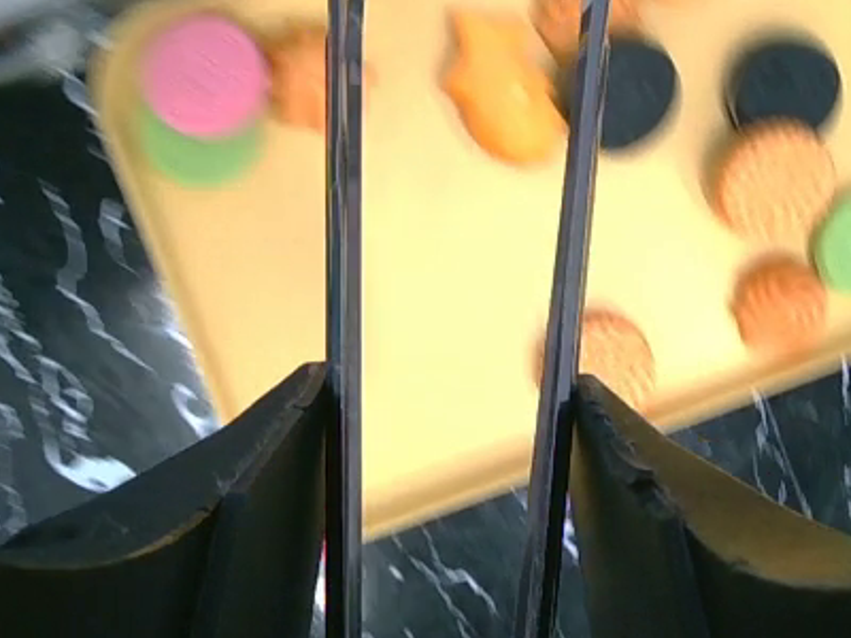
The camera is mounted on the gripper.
**Question:** Suppose a bug flipped the camera feed horizontally. Would the orange fish-shaped cookie @ x=498, y=90 then show up to the right or left of the patterned round cookie @ x=779, y=294?
**Answer:** right

**Question:** If a robot that mixes up left and right were told to grab the one on the right in this view, which of the orange fish-shaped cookie @ x=498, y=90 or the round dotted cookie @ x=773, y=177 would it grab?
**Answer:** the orange fish-shaped cookie

